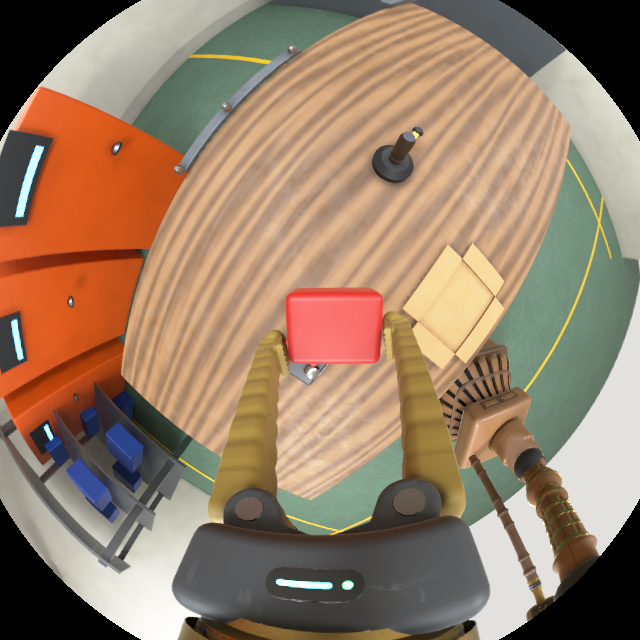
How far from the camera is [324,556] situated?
0.026 m

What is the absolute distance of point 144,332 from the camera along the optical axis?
1.723 ft

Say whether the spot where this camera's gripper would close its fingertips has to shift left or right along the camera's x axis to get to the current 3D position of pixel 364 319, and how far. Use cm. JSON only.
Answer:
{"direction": "right", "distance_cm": 2.4}

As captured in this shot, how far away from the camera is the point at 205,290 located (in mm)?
480

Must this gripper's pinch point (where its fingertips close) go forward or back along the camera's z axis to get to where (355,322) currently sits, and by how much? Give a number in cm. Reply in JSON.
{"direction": "back", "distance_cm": 3.9}

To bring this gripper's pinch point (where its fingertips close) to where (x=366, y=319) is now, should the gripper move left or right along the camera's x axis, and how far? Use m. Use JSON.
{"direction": "right", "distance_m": 0.025}

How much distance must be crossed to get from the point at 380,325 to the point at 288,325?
0.274 ft

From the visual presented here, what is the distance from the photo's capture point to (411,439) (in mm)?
69

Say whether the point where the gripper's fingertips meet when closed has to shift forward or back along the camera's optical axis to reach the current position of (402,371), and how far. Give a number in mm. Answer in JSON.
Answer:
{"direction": "back", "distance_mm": 113}

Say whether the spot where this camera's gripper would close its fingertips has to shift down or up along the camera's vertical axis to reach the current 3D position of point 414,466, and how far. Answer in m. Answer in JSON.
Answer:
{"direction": "down", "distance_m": 0.027}

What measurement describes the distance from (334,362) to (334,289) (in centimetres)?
7.0

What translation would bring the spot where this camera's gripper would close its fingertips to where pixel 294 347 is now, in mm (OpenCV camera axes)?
(-39, 5, -29)

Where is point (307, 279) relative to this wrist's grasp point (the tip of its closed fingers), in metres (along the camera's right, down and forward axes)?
(-0.042, -0.106, 0.227)

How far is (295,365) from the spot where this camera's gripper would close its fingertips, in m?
0.238

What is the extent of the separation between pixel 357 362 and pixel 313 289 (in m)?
0.082

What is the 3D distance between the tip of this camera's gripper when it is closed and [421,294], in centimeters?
30.0

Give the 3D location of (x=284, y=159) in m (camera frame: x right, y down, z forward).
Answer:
(-0.078, -0.353, 0.394)

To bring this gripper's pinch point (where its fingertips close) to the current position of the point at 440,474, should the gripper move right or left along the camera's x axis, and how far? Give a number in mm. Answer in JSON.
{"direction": "right", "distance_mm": 22}

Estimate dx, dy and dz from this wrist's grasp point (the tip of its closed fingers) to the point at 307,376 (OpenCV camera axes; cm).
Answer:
(-4.1, 9.2, 19.9)

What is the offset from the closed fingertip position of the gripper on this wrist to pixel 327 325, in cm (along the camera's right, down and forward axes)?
(-0.9, -1.6, -3.6)
